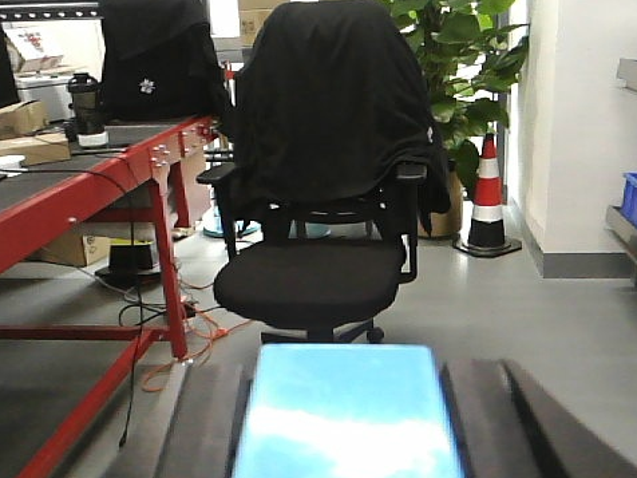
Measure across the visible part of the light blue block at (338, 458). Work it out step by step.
Real size ≈ 2.8 cm
Edge pixels: (236, 458), (458, 458)
Size in pixels = 458 − 236 = 222 px
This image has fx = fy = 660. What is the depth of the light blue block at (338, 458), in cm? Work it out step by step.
Depth = focal length × real size ÷ size in pixels = 660 × 2.8 ÷ 222 = 8.3 cm
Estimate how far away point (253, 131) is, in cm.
199.3
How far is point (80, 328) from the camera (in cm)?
221.3
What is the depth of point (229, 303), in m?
1.70
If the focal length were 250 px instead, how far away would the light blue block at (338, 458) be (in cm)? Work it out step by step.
Depth = focal length × real size ÷ size in pixels = 250 × 2.8 ÷ 222 = 3.2 cm
